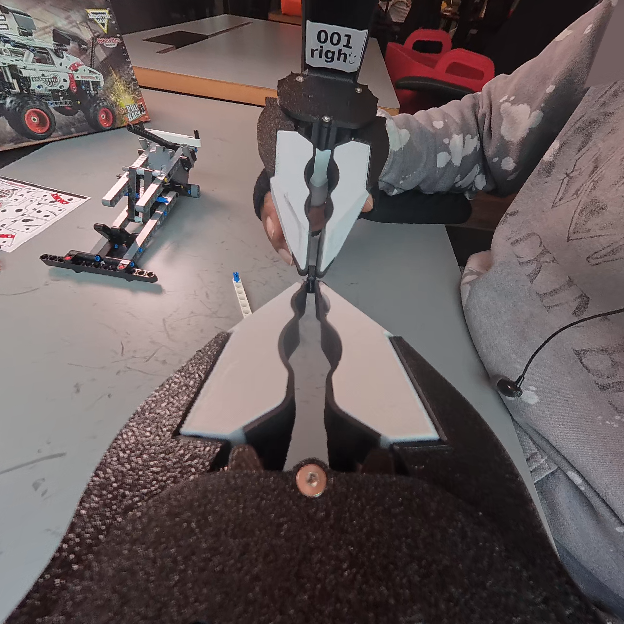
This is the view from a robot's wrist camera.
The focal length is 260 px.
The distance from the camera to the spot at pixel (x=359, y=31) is 6.5 in.
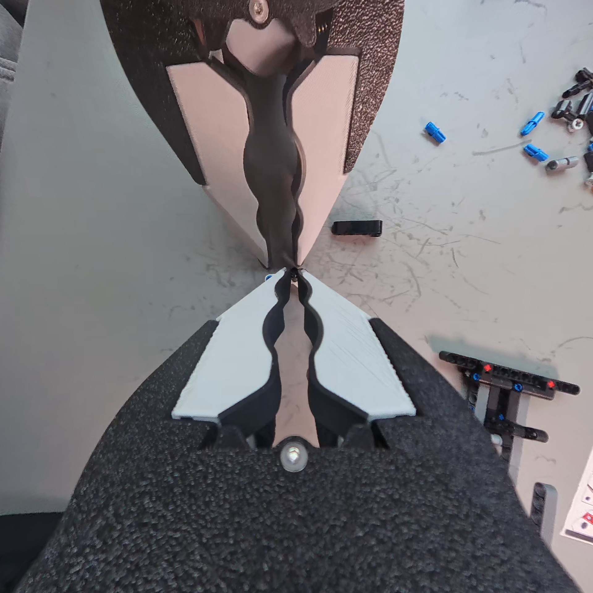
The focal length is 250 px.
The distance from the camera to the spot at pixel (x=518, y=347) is 7.3 in.
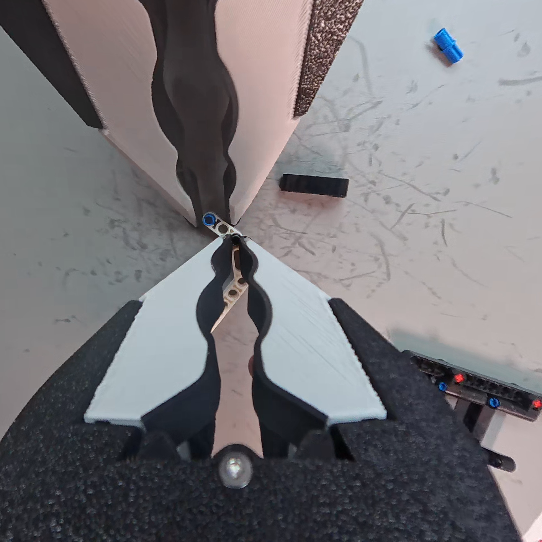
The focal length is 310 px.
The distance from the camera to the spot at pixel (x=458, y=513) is 2.1 in.
